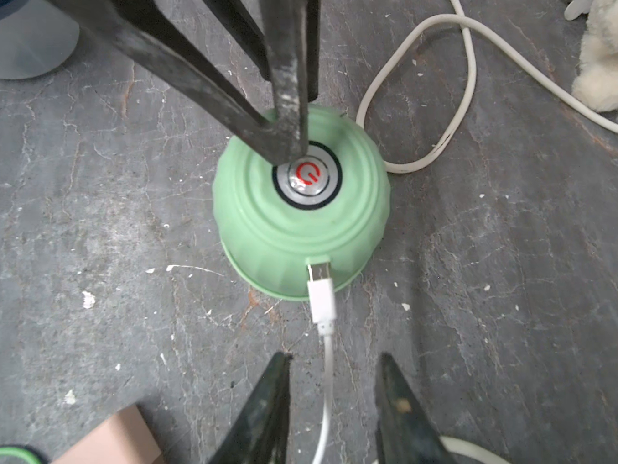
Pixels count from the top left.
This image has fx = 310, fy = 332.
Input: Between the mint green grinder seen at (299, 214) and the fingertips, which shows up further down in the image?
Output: The fingertips.
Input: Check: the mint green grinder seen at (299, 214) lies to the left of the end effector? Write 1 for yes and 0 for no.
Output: 1
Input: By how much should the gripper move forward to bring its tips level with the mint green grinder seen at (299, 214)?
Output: Approximately 4.4 centimeters.
